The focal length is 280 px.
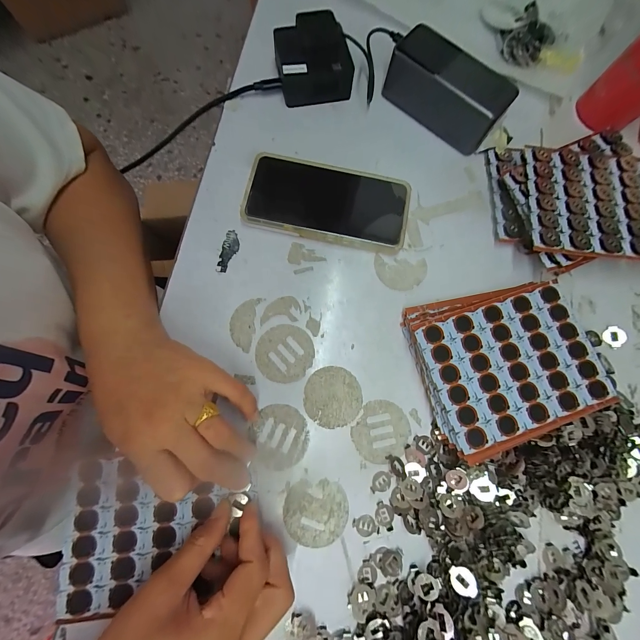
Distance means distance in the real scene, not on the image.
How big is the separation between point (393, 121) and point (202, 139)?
3.752 ft

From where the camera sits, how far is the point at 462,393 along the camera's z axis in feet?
0.795

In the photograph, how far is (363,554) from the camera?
236 millimetres

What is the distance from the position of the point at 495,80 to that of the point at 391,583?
486 mm

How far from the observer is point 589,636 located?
0.742 ft

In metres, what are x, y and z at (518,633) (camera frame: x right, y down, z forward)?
(0.156, 0.245, 0.222)

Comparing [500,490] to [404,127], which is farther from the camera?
[404,127]

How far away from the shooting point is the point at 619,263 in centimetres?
31.3

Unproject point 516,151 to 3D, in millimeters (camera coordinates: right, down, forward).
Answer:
(226, -194, 326)

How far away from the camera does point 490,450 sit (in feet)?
0.767

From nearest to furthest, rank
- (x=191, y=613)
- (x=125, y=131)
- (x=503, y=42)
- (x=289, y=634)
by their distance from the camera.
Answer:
(x=191, y=613), (x=289, y=634), (x=503, y=42), (x=125, y=131)

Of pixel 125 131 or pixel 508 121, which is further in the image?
pixel 125 131

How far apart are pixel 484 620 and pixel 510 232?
345 mm

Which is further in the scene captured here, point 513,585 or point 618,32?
point 618,32

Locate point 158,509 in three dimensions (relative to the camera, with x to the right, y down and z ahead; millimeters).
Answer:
(-133, 156, 233)

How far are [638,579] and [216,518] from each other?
0.364 m

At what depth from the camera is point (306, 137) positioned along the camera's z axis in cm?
37.6

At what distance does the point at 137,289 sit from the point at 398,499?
0.976 feet

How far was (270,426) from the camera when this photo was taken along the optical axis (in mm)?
254

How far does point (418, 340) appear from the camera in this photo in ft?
0.818

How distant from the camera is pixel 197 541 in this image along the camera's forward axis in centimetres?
20.2

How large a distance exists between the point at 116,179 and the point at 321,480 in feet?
1.162

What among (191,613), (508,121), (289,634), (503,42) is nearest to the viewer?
(191,613)
